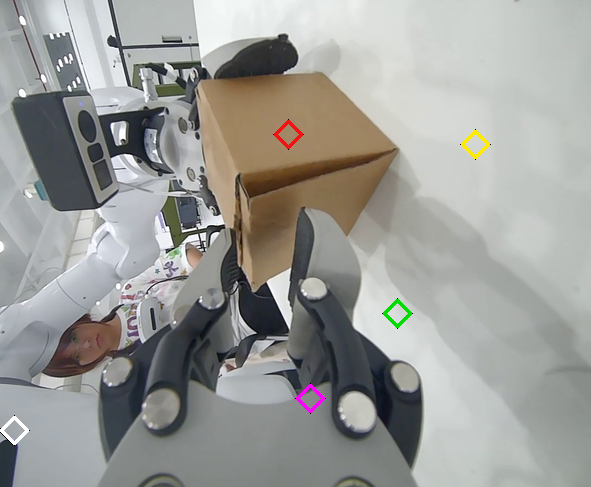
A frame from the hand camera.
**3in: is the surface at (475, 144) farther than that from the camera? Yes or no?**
Yes

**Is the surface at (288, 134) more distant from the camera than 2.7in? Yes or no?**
Yes

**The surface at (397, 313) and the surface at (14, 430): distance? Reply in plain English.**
The surface at (14, 430) lies at a distance from the surface at (397, 313) of about 19.2in.

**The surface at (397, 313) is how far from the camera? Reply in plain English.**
The range from the camera to the surface at (397, 313) is 6.2in.

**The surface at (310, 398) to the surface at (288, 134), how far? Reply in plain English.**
Straight-line distance, the surface at (310, 398) to the surface at (288, 134): 4.0in.

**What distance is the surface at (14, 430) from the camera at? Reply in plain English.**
Along the camera's viewing axis, the surface at (14, 430) is 11.1in out.

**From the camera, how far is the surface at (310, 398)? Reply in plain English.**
The estimated depth of the surface at (310, 398) from the camera is 2.5in.

